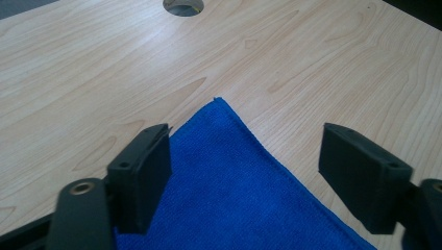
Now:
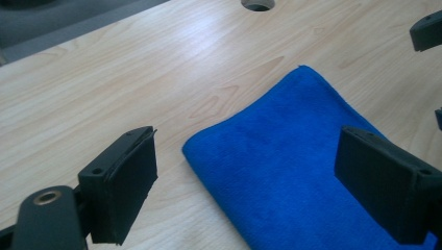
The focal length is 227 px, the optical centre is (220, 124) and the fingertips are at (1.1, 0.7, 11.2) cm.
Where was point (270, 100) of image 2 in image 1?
[177, 145]
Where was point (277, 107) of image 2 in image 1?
[186, 154]
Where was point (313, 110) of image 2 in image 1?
[228, 156]
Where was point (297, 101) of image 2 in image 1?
[210, 145]
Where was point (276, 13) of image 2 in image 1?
[204, 19]
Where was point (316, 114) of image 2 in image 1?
[231, 160]
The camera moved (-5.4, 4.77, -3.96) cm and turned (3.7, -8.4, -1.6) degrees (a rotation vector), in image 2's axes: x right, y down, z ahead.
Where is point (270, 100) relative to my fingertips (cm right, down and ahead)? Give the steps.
In image 1: (177, 145)
Lens distortion: small
Corrected for the turn = (177, 145) rotated by (-3.7, 8.4, 1.6) degrees = (210, 159)
Parallax in x = 210 - 270 = -60 px
Pixels from centre = 210 - 220 = -10 px
Depth = (focal length * move right - pixels from centre * move ahead) / parallax = (227 * (-5.4) - (-10) * (-3.96)) / (-60) = (-1225.8 - 39.6) / (-60) = -1265.4 / (-60) = 21.1 cm
Right of the camera = (x - centre x) * depth / focal length = (270 - 220) * 21.1 / 227 = 4.6 cm
Down from the camera = (y - centre y) * depth / focal length = (100 - 124) * 21.1 / 227 = -2.2 cm
Offset = (right, down, depth) - fingertips = (4.6, -2.2, 21.1) - (1.1, 0.7, 11.2) = (3.5, -2.9, 9.9) cm
Between the fingers? no
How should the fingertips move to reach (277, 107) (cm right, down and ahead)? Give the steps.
In image 1: (186, 154)
Lens distortion: small
Corrected for the turn = (186, 154) rotated by (-3.7, 8.4, 1.6) degrees = (218, 168)
Parallax in y = 168 - 107 = 61 px
Pixels from centre = 168 - 124 = 44 px
Depth = (focal length * move down - pixels from centre * move ahead) / parallax = (227 * 4.77 - 44 * (-3.96)) / 61 = (1082.79 - (-174.24)) / 61 = 1257.03 / 61 = 20.6 cm
Right of the camera = (x - centre x) * depth / focal length = (277 - 220) * 20.6 / 227 = 5.2 cm
Down from the camera = (y - centre y) * depth / focal length = (107 - 124) * 20.6 / 227 = -1.5 cm
Offset = (right, down, depth) - fingertips = (5.2, -1.5, 20.6) - (1.1, 0.7, 11.2) = (4.1, -2.2, 9.4) cm
Between the fingers? no
